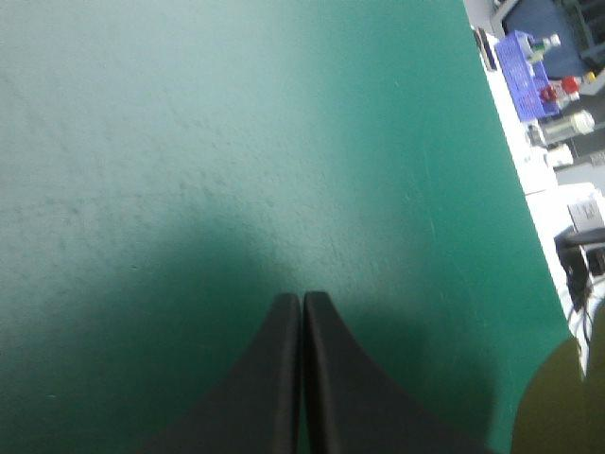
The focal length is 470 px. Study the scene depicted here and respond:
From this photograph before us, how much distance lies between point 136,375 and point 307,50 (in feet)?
1.13

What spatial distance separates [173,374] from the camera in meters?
0.28

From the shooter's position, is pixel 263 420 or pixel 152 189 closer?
pixel 263 420

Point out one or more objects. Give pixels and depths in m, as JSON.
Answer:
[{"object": "grainy teal-green cover", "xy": [237, 142], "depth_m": 0.373}]

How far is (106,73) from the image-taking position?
308mm

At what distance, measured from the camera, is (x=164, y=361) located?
0.28 meters

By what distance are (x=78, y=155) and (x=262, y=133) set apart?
15.6 centimetres

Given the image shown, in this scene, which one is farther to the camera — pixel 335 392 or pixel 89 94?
pixel 89 94

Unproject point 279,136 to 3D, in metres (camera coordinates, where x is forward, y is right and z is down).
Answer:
(0.411, -0.017, -0.059)

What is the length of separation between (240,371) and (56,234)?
0.709ft

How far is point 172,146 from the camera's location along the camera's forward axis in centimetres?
32.8

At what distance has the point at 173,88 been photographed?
0.34 m

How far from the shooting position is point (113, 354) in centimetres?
26.2

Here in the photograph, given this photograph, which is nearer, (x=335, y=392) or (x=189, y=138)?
(x=335, y=392)

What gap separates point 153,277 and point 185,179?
0.07 meters

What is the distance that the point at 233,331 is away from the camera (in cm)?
32.0

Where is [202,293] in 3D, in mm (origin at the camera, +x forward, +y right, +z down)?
(312, -64, 60)

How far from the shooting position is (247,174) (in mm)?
372
